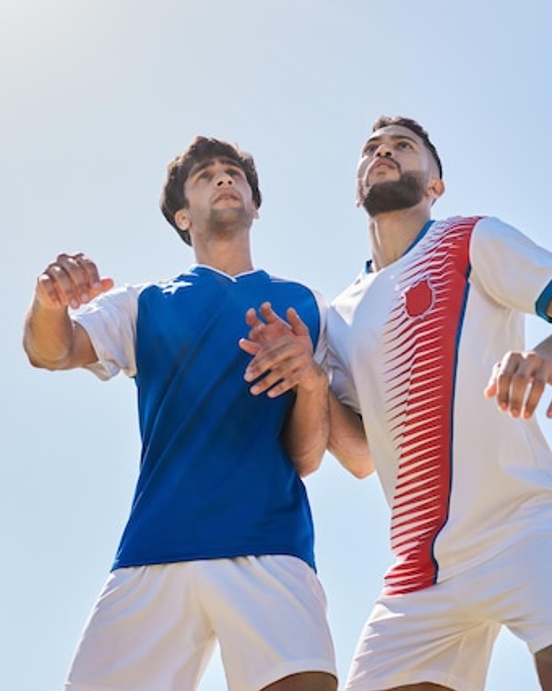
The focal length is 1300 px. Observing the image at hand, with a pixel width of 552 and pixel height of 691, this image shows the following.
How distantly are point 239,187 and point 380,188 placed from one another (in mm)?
608

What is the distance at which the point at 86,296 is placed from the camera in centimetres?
468

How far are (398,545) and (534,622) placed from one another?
67cm

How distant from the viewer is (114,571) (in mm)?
4617

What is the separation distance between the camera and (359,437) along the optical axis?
5.21 metres

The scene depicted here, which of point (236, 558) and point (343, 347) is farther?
point (343, 347)

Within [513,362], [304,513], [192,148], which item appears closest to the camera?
[513,362]

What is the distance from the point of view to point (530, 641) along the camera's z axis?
422cm

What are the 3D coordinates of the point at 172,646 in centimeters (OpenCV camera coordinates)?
(-35, 102, 441)

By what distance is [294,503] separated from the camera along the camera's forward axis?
4.71 metres

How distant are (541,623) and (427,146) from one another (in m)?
2.52

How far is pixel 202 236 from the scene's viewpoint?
18.3 feet

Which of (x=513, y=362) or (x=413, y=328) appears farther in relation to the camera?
(x=413, y=328)

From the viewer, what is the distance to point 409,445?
480 centimetres

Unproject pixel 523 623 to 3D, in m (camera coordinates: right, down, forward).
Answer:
(0.81, 0.91, 4.25)

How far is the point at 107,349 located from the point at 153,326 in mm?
207

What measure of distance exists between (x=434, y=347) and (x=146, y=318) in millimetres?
1160

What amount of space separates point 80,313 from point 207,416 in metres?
0.70

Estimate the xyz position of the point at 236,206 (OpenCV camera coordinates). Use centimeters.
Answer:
(-17, -59, 555)

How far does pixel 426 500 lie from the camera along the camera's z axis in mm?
4672

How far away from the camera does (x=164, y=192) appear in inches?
231

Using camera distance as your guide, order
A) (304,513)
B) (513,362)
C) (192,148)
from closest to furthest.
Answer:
(513,362) < (304,513) < (192,148)
